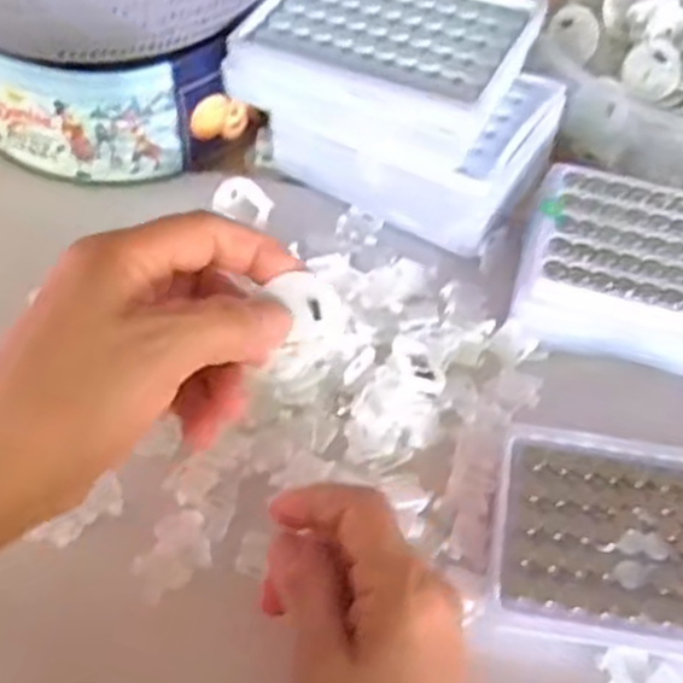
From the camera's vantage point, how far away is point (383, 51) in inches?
17.61

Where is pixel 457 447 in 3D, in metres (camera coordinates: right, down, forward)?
(0.055, 0.050, 0.411)

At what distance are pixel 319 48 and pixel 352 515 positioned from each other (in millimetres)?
245

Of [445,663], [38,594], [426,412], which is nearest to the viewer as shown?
[445,663]

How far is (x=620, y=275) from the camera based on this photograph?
0.434 metres

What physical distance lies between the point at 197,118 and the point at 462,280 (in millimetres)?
171

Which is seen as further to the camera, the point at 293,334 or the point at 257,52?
the point at 257,52

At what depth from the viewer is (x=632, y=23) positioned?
534 millimetres

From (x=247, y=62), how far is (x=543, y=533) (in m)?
0.271

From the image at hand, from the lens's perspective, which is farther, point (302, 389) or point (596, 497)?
point (302, 389)

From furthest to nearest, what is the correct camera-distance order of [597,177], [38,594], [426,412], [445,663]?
[597,177]
[426,412]
[38,594]
[445,663]

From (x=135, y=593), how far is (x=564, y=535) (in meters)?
0.185

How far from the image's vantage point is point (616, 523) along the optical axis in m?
0.379

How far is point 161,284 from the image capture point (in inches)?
12.09

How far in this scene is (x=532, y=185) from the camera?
49.5cm

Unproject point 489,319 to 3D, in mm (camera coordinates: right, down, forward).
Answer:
(76, -10, 456)

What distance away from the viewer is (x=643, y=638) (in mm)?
354

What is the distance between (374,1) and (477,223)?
0.125 metres

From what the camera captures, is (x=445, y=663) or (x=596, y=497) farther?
(x=596, y=497)

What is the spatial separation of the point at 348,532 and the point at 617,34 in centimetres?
37.5

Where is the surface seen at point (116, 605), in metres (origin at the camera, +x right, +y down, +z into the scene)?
(-0.094, 0.111, 0.362)

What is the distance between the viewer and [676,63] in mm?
527

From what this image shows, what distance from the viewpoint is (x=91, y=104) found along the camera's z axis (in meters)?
0.469
